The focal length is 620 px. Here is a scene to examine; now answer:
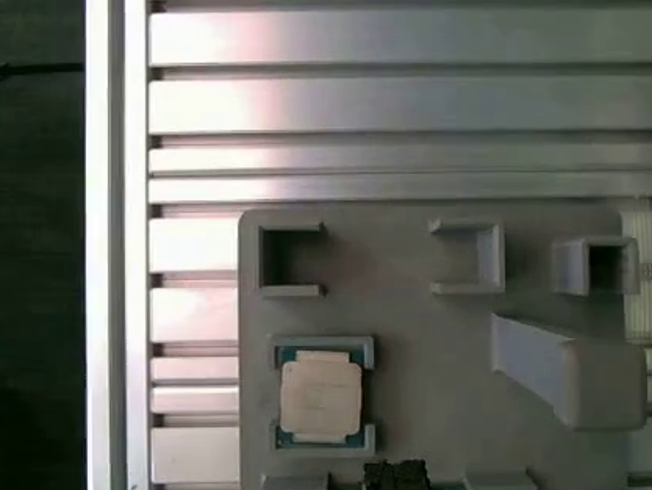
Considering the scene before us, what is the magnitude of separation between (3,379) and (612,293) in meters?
1.18

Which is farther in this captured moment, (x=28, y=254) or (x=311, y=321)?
(x=28, y=254)

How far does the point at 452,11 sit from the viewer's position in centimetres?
35.9

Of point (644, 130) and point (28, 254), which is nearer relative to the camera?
point (644, 130)

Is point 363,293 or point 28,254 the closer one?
point 363,293

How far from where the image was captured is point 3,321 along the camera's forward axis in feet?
3.96

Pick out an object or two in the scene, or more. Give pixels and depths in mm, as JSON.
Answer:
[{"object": "fixture block", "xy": [480, 396], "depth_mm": 345}]

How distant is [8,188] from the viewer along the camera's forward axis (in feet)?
4.01

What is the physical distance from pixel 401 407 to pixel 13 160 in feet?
3.68

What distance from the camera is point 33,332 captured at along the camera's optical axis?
120.2cm

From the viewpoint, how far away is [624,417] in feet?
0.67

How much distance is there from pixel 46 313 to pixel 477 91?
107.3 cm

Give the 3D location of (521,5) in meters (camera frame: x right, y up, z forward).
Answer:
(0.115, 0.140, 0.358)

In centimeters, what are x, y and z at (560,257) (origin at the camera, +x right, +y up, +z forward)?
(12.9, -0.7, 33.5)

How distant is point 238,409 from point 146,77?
0.20 meters

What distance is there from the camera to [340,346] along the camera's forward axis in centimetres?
33.8

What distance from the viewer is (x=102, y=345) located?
359 millimetres

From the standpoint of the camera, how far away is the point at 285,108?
0.36 meters
